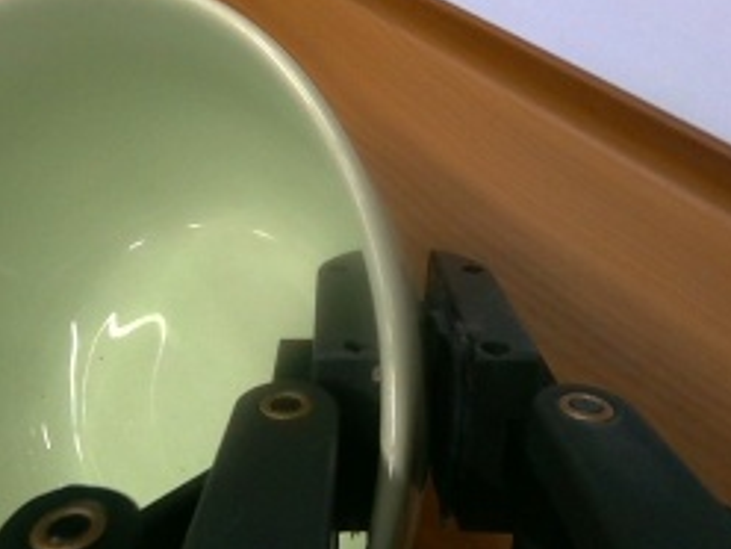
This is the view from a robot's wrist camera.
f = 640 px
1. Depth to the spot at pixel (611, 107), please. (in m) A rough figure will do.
0.16 m, roughly.
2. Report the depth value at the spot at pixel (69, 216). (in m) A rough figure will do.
Maybe 0.17 m.
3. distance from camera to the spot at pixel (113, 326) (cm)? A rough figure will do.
The depth is 17 cm.
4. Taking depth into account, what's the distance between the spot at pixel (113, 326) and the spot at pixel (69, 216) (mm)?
My estimate is 31 mm.
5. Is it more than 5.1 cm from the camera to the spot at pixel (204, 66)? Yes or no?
Yes.
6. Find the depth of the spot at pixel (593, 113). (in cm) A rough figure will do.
Approximately 16 cm.
